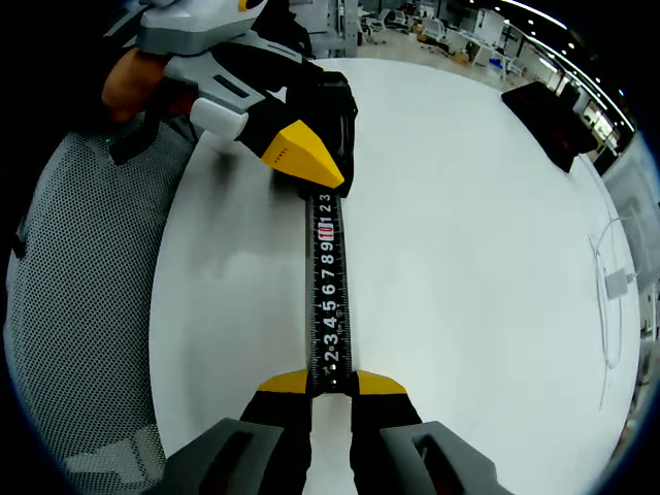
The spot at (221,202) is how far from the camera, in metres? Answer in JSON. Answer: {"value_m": 0.175}
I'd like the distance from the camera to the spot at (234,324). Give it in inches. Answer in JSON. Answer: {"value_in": 5.5}
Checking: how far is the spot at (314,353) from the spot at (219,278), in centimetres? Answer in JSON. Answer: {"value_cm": 9.3}
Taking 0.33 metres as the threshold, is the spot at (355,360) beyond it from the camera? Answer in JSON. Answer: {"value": false}
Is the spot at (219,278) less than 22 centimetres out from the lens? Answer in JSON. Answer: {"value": true}
